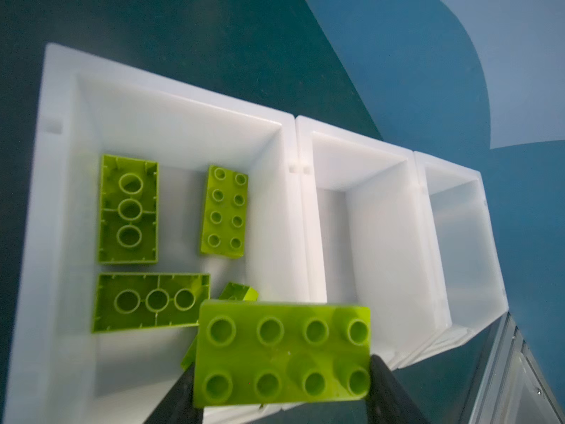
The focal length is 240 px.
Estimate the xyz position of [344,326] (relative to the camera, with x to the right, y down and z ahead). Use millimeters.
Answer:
(23, 39, 84)

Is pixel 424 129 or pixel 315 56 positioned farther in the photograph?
pixel 424 129

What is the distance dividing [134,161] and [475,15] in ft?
1.148

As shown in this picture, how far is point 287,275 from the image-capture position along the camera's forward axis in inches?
5.32

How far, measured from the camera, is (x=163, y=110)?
12.6 cm

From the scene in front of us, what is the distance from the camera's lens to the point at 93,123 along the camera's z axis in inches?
4.99

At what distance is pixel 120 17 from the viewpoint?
0.197 m

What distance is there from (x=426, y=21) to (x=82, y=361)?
412 mm

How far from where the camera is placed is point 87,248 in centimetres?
11.6

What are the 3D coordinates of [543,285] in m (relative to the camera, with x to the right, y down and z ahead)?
(0.370, 0.097, 0.335)

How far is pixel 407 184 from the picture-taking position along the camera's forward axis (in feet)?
0.663

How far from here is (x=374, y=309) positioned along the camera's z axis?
0.227 meters

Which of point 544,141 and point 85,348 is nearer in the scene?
point 85,348

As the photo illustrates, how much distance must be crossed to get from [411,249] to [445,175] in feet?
0.303

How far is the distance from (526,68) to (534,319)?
1.118 ft

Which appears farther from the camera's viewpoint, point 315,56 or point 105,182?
point 315,56

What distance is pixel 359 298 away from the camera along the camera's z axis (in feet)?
0.788

